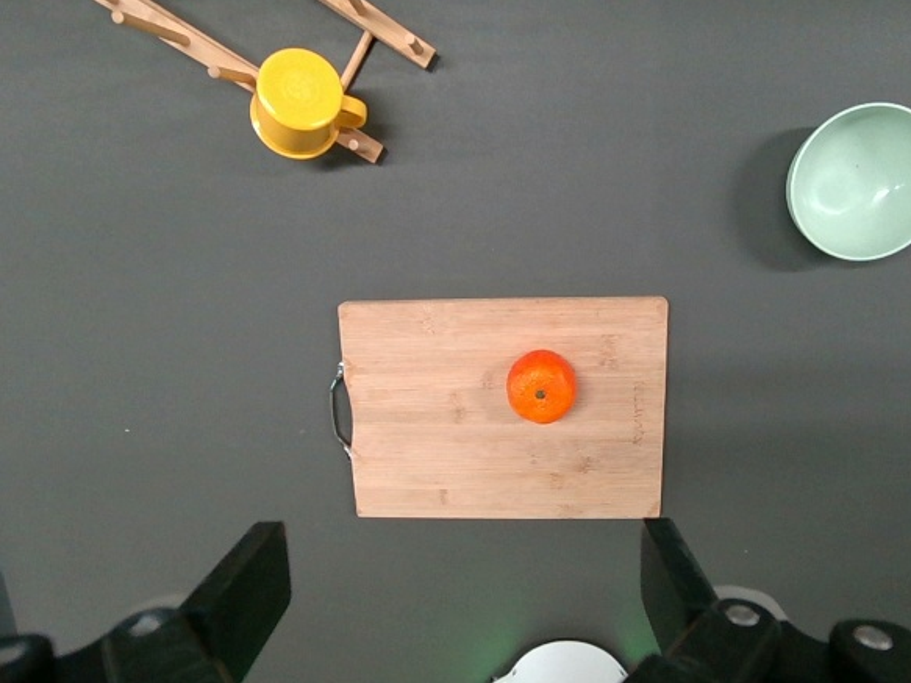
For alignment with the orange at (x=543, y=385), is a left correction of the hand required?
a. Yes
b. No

b

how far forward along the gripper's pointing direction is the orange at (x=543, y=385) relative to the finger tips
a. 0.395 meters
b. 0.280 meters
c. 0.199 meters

a

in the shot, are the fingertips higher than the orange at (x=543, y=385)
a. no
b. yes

a

